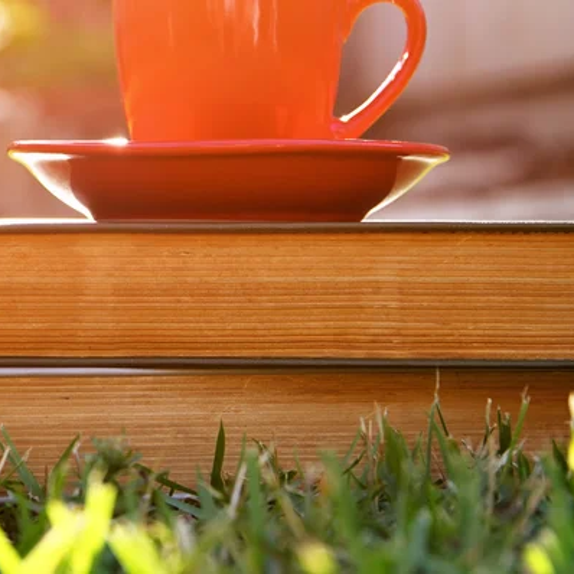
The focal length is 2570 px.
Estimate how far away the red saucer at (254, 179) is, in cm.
83.2
